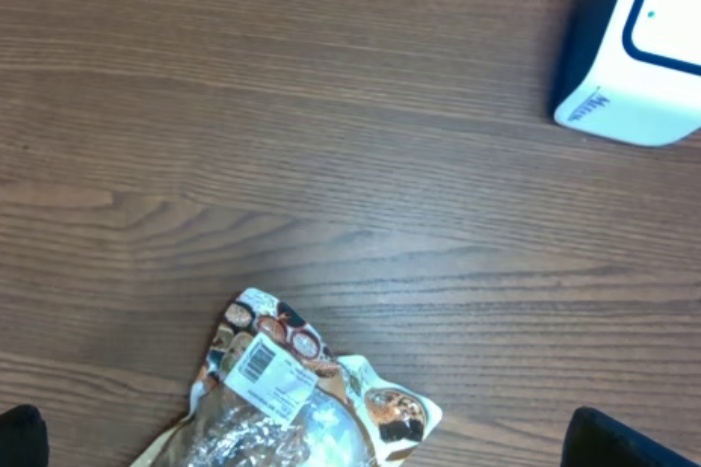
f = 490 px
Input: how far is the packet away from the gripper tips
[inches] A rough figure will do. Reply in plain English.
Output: 9in from the fingertips.
